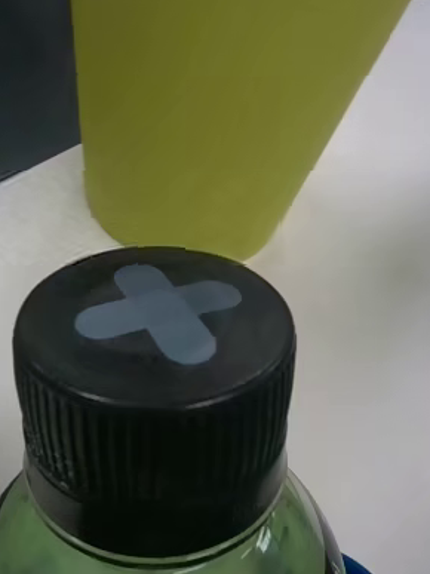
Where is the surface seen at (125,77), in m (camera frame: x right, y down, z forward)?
(-0.048, -0.110, 0.323)

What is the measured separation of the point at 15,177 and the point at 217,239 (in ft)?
0.55

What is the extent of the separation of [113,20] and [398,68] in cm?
46.3

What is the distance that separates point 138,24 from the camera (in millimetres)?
293

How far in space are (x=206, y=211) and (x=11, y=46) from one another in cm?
171.3

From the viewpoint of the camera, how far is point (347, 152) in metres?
0.56

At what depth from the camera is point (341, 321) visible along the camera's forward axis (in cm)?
43.0

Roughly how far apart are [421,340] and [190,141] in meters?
0.23

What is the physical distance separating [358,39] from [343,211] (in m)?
0.21

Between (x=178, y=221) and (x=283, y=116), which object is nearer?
(x=283, y=116)

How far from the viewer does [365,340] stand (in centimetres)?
42.3

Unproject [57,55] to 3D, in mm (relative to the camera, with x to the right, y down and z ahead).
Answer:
(-485, -701, 1839)

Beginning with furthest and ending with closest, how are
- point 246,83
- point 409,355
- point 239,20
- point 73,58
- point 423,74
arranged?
point 73,58 → point 423,74 → point 409,355 → point 246,83 → point 239,20

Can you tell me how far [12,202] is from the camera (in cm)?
43.0

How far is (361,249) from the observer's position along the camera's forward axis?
484 mm

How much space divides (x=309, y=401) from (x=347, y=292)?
0.11 metres

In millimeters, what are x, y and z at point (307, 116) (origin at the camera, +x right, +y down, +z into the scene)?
(49, -91, 337)

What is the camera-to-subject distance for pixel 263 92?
311 millimetres

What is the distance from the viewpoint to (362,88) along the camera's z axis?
2.098ft

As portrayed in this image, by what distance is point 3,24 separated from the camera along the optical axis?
189.8 centimetres

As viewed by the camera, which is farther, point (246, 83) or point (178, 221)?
point (178, 221)

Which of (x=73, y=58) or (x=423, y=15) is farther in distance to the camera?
(x=73, y=58)

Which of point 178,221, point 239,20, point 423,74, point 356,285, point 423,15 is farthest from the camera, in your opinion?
point 423,15
